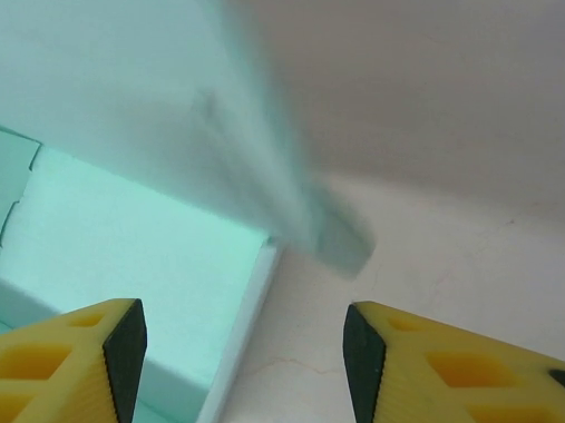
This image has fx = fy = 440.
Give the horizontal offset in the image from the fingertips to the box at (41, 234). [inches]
The side-to-side move that centers the gripper on the box at (41, 234) is 4.3 inches left.
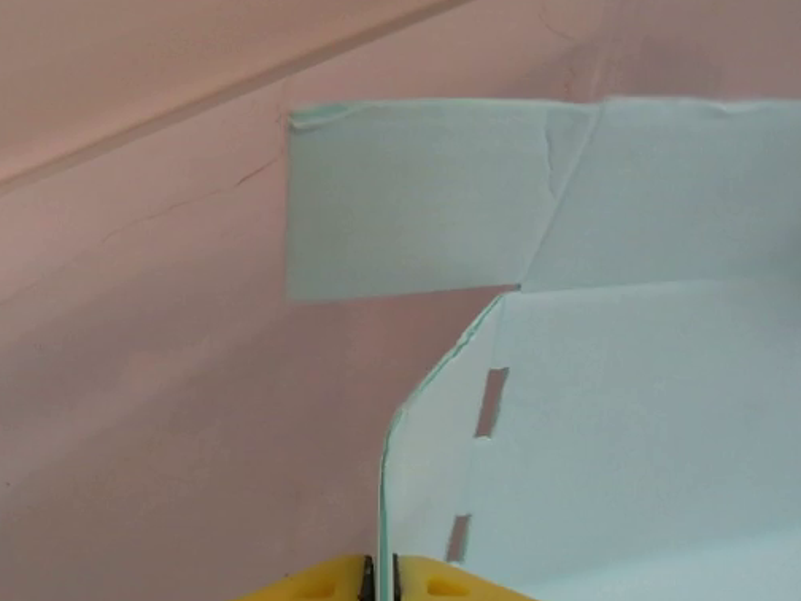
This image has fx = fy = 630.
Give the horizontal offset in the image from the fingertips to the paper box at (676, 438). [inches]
The side-to-side move that centers the gripper on the paper box at (676, 438) is 3.0 inches right.
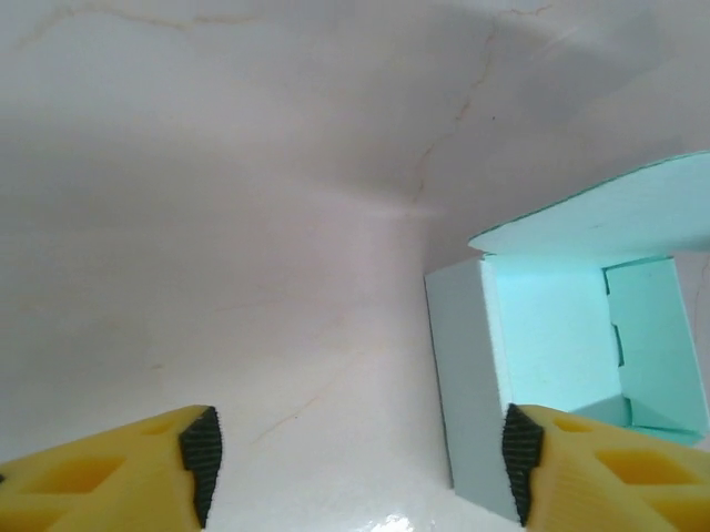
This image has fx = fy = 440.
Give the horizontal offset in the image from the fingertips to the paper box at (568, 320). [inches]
The side-to-side move that centers the gripper on the paper box at (568, 320) is 4.9 inches right.
